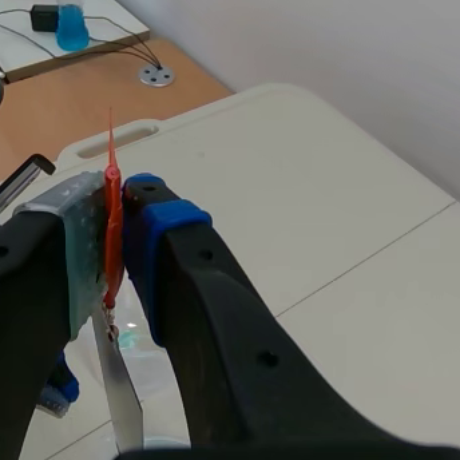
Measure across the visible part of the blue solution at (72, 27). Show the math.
Physical size ≈ 9.7 cm
Edge pixels: (72, 4), (72, 51)
Size in the image = 51 - 4 = 47 px
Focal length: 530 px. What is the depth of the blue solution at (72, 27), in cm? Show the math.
Depth = focal length · physical size / size in the image = 530 · 9.7 / 47 = 109.4 cm
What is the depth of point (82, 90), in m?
1.047
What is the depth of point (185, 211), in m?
0.104
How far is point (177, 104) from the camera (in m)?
1.036
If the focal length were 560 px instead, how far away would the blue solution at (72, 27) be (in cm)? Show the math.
Depth = focal length · physical size / size in the image = 560 · 9.7 / 47 = 115.6 cm
